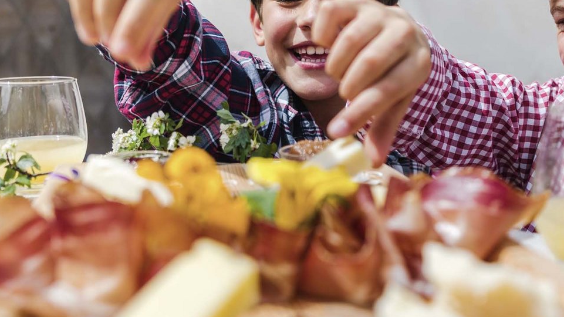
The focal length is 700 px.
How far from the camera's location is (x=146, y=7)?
0.64 metres

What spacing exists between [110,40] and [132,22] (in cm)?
5

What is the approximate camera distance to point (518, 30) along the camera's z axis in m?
2.02

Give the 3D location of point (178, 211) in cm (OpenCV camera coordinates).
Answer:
(-7, 4, 54)

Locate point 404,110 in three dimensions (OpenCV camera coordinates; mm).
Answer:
(139, -54, 789)

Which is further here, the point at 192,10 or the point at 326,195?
the point at 192,10

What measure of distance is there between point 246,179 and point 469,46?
1358mm

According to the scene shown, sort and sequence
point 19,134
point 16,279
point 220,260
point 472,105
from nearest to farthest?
point 220,260 → point 16,279 → point 19,134 → point 472,105

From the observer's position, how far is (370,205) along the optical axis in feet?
1.86

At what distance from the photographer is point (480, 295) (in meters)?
0.41

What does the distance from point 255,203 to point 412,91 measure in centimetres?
26

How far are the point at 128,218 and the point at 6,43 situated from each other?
275cm

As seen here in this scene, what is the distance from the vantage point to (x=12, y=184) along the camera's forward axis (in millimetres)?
882

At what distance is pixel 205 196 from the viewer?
534mm

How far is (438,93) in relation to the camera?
1.25 m

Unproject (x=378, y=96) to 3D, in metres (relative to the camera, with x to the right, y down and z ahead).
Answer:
(0.10, -0.06, 0.73)

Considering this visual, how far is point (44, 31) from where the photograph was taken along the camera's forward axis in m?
3.01

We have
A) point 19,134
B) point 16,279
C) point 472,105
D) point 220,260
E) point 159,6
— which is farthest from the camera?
point 472,105

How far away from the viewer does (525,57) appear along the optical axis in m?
2.02

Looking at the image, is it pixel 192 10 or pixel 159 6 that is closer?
pixel 159 6

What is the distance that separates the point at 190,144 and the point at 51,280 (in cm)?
70

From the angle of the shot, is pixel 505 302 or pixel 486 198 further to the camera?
pixel 486 198

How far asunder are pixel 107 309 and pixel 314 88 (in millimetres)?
1111
